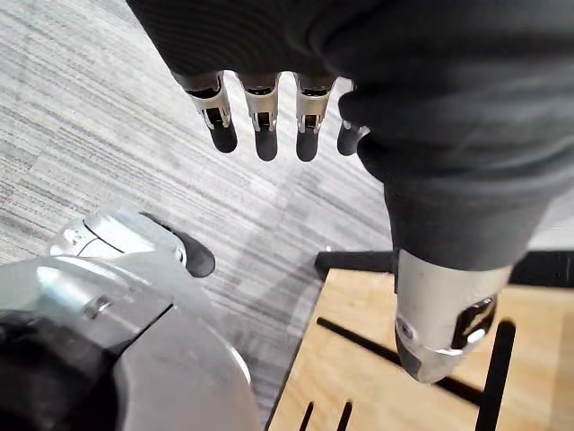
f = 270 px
Tell me how far into the scene the floor at pixel (108, 118) sits, measured from the camera. (Unit: mm) 557
Report the point-to-point distance between the floor at pixel (108, 118) and point (421, 357). (Unit: mm) 681
In three-dimensional space, how far apart are point (319, 288) and point (482, 259)? (Unit: mm) 640
Does the camera see point (319, 288) at a greater distance than point (415, 233)? (yes/no) yes
So is point (122, 196) further from the camera than 730 mm, would you say? (yes/no) no
how far apart point (415, 233) and point (122, 196)
(Unit: mm) 616
